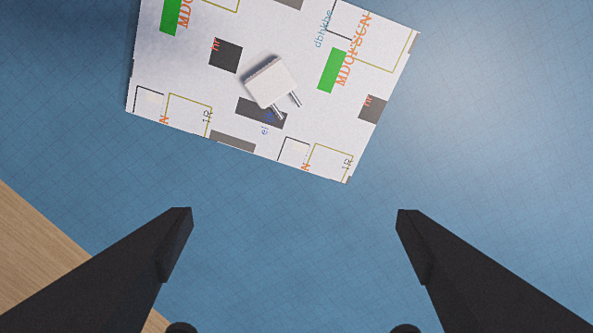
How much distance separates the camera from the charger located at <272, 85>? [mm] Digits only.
268
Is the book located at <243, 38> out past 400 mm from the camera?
No
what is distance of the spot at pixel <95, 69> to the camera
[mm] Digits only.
290
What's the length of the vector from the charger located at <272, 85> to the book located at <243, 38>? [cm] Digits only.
4.4
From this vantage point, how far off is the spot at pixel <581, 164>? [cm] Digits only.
31.8
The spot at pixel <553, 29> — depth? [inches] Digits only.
10.6
